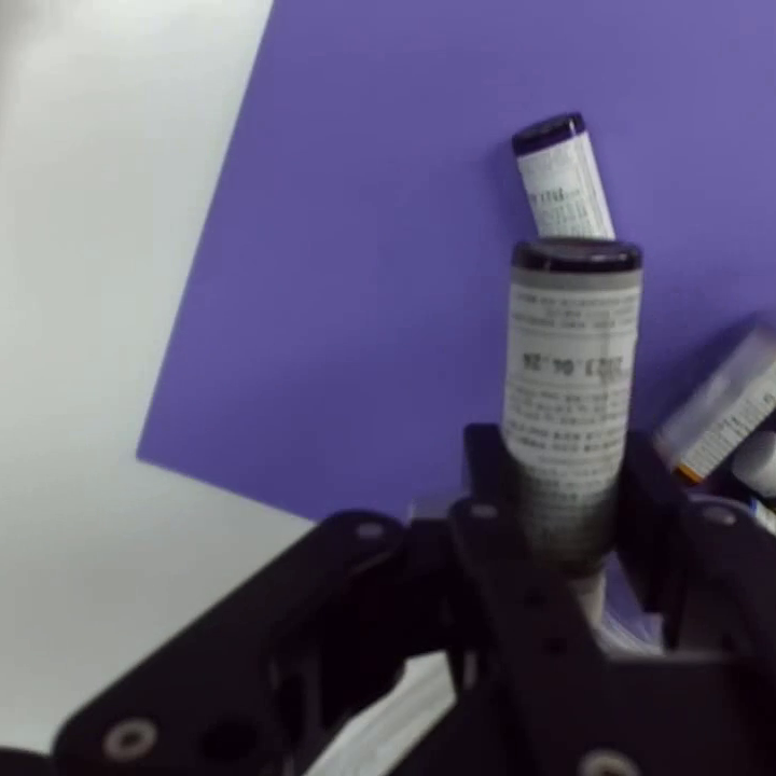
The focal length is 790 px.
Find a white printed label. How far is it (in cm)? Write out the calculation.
Location: (557, 170)
Opposite edges: (530, 203), (601, 184)
Span in pixels = sqrt((601 - 530)^2 + (203 - 184)^2) = 73 px
Actual span ≈ 2.3 cm
Depth = focal length * actual span / span in pixels = 790 * 2.3 / 73 = 24.9 cm
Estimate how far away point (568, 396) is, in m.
0.144
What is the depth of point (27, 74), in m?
0.265
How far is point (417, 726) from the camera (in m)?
0.358
